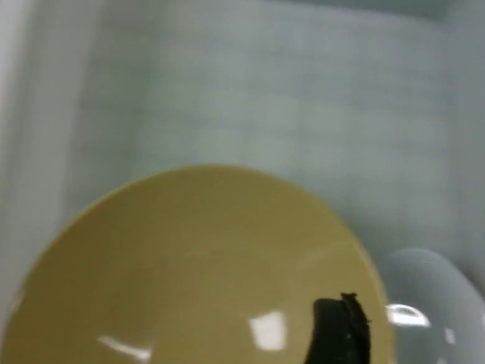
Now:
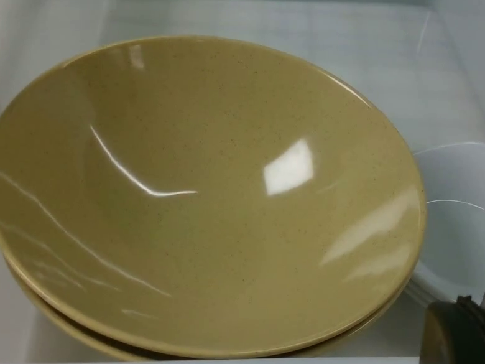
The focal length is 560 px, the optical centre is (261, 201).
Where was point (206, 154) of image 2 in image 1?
[205, 261]
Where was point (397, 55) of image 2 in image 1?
[397, 92]
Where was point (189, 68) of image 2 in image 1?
[195, 194]
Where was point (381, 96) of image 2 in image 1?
[374, 149]
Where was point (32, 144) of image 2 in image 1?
[50, 314]
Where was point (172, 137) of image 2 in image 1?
[174, 250]
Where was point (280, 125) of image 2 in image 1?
[276, 243]
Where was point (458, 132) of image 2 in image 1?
[440, 199]
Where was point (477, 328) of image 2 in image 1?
on the gripper
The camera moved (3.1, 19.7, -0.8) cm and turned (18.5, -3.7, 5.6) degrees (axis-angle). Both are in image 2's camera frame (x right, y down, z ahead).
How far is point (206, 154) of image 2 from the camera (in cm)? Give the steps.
In image 1: (205, 261)
Lens distortion: small
Without the rotation = (205, 261) rotated by (-18.5, 3.7, -5.6) degrees = (254, 461)
Parallax in y = 461 − 154 = 307 px
Pixels from centre = 461 − 201 = 260 px
Depth = (focal length × move down − pixels from centre × move ahead) / parallax = (560 × 19.7 − 260 × (-0.8)) / 307 = (11032 − (-208)) / 307 = 11240 / 307 = 36.6 cm
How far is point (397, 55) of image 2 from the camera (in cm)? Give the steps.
In image 1: (397, 92)
Lens distortion: small
Without the rotation = (397, 92) rotated by (-18.5, 3.7, -5.6) degrees = (431, 259)
Parallax in y = 259 − 55 = 204 px
Pixels from centre = 259 − 201 = 58 px
Depth = (focal length × move down − pixels from centre × move ahead) / parallax = (560 × 19.7 − 58 × (-0.8)) / 204 = (11032 − (-46.4)) / 204 = 11078.4 / 204 = 54.3 cm
